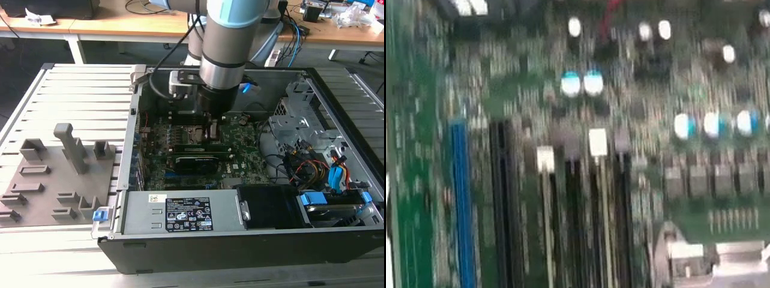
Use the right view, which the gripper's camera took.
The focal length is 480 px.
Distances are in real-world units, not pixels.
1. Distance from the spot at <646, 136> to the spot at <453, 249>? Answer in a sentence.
Measured point to point, the spot at <453, 249> and the spot at <646, 136> are 9.2 cm apart.
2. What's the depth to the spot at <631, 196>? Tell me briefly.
The depth at the spot at <631, 196> is 20.0 cm.
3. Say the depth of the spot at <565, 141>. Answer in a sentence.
Looking through the camera, the spot at <565, 141> is about 20.2 cm away.
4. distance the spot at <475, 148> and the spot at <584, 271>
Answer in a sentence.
In the real scene, the spot at <475, 148> and the spot at <584, 271> are separated by 6.9 cm, point to point.
